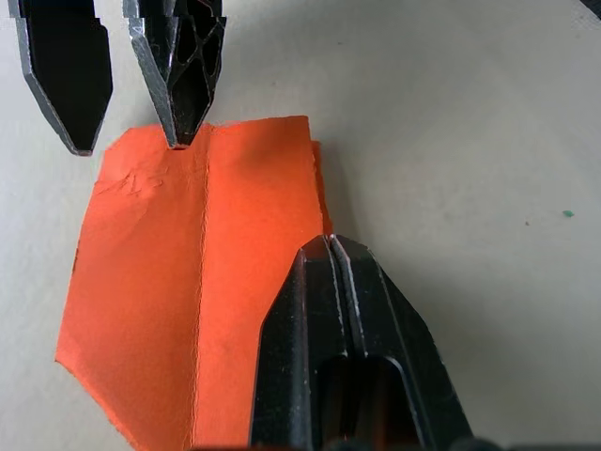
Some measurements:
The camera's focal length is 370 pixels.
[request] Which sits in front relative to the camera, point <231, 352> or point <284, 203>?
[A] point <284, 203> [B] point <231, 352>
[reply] B
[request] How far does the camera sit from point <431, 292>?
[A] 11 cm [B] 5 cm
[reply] A
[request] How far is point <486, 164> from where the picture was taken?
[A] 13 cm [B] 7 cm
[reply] A
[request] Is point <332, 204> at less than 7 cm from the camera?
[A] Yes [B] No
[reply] B
